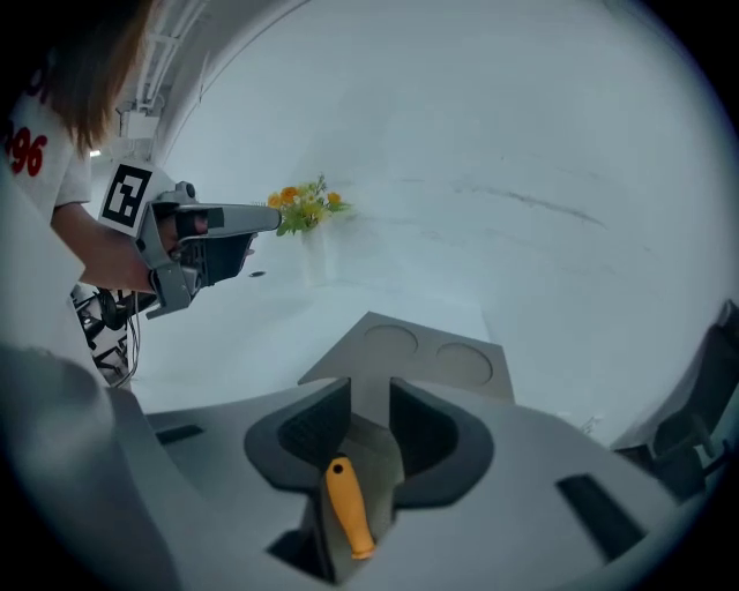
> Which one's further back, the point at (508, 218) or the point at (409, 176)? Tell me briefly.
It's the point at (409, 176).
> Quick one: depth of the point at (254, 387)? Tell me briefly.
It's 0.204 m away.
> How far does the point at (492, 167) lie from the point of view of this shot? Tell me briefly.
The camera is 0.297 m from the point at (492, 167).
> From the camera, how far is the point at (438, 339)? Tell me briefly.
0.244 m from the camera.
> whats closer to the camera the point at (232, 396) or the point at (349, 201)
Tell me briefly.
The point at (232, 396) is closer to the camera.
